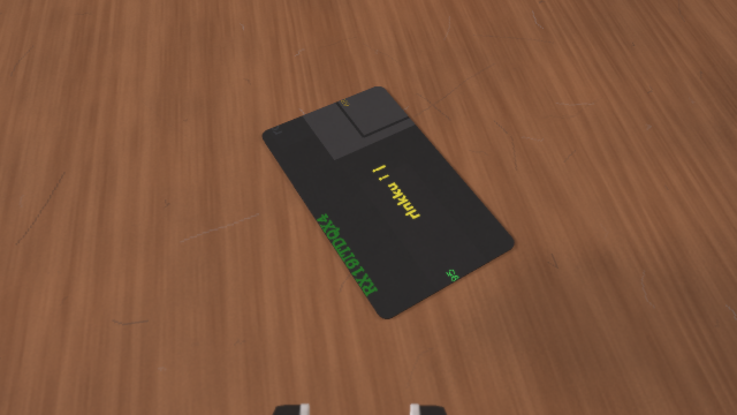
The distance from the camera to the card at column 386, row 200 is one hundred ninety millimetres.
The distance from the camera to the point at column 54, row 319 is one hundred sixty millimetres.
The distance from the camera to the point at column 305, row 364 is one hundred fifty-eight millimetres.
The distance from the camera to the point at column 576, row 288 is one hundred seventy-six millimetres.
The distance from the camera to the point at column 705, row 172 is two hundred seven millimetres.
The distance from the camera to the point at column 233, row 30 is two hundred thirty-five millimetres.
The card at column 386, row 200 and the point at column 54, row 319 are one hundred nine millimetres apart.
